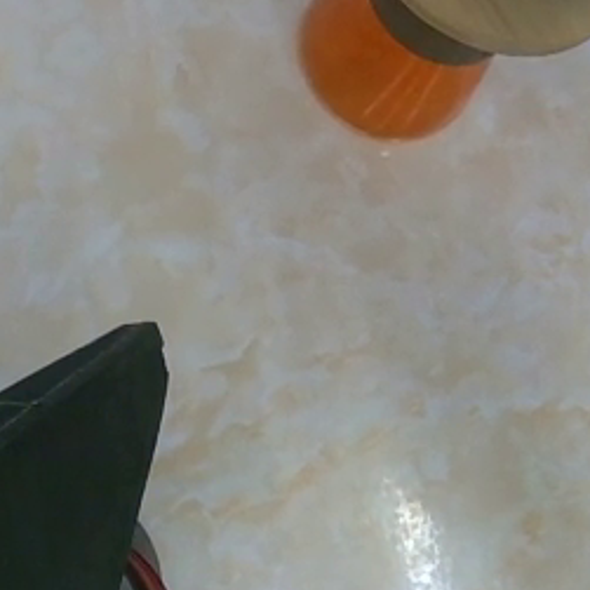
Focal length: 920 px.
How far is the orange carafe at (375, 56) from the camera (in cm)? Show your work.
Real size ≈ 8.5 cm
Opposite edges: (311, 6), (455, 119)
Size in the image = sqrt((455 - 311)^2 + (119 - 6)^2) = 183 px
Distance from the camera = focal length * real size / size in the image = 920 * 8.5 / 183 = 42.7 cm
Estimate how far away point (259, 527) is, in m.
0.384
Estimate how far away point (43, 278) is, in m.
0.375
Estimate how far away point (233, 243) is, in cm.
40.8
